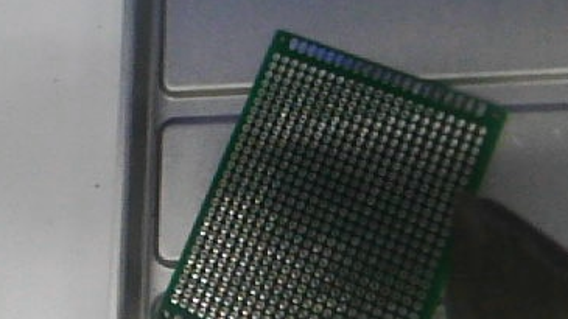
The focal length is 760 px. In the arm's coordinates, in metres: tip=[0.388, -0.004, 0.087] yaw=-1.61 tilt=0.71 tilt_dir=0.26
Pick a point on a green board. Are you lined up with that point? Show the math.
Green board: pixel (310, 274)
Going straight down, the gripper lands at: (299, 280)
Gap right in the image ≈ 0.003 m
Gap up in the image ≈ 0.001 m
Image right, in the arm's axes = (cos(yaw), sin(yaw)) = (cos(-1.61), sin(-1.61)) = (-0.039, -0.999)
Image up, in the arm's axes = (-sin(yaw), cos(yaw)) = (0.999, -0.039)
Move = gap right × image right + gap up × image up = 0.003 × (-0.039, -0.999) + 0.001 × (0.999, -0.039) = (0.001, -0.003) m
Goal = tip + move = (0.388, -0.004) + (0.001, -0.003) = (0.389, -0.007) m
Length of the move = √(0.001² + (-0.003)²) = 0.003 m
Lined up (within 0.02 m)? 0.003 < 0.02, so yes
